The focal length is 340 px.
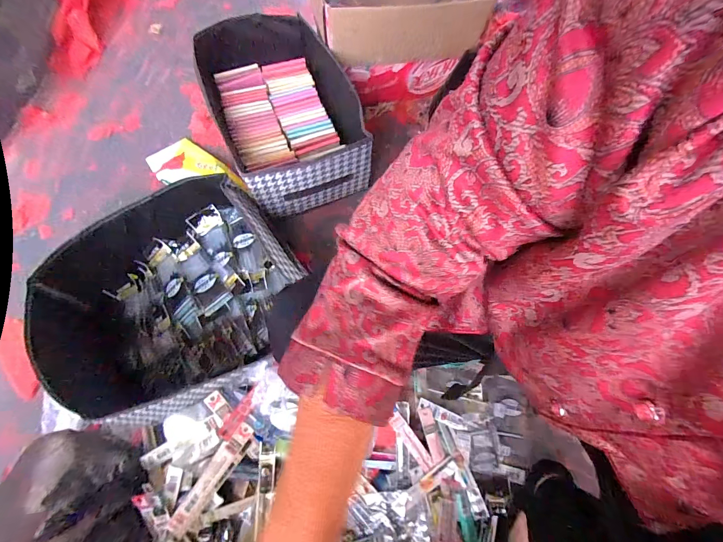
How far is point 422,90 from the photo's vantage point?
93.5cm

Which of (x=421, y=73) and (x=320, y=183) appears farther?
(x=421, y=73)

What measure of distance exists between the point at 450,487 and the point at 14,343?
961 millimetres

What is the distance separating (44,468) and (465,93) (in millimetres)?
825

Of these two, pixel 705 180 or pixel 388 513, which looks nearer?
pixel 705 180

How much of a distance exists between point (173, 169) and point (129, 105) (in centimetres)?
30.6

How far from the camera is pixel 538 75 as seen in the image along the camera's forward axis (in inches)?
5.01

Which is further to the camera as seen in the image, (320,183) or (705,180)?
(320,183)

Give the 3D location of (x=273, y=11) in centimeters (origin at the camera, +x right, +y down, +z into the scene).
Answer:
(-29.9, -88.1, 114.2)

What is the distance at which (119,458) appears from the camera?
601mm

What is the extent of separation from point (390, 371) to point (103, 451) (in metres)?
0.673

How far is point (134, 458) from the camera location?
60.8cm

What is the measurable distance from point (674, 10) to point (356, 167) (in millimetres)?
673

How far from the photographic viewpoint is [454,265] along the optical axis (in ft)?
0.657

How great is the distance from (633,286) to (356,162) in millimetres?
639

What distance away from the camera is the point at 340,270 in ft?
0.730

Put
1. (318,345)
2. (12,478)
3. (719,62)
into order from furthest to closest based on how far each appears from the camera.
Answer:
(12,478)
(318,345)
(719,62)

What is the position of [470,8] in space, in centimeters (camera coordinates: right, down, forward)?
(24.3, -58.2, 74.5)

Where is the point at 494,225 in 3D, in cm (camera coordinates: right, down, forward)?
(6.7, -2.3, 16.9)

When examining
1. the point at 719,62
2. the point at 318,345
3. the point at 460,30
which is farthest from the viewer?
the point at 460,30

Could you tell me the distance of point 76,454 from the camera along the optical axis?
1.925ft

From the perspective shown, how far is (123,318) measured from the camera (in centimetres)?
69.9

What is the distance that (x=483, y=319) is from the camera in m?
0.315
